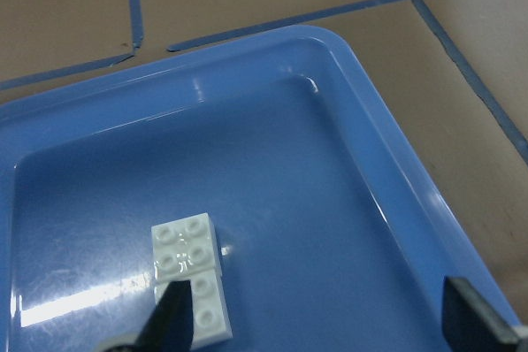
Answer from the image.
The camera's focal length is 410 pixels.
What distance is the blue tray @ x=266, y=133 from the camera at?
About 0.285 meters
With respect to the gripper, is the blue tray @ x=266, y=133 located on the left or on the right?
Left
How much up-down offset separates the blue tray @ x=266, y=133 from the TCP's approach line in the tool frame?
Up 0.048 meters
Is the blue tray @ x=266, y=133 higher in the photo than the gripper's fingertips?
Yes
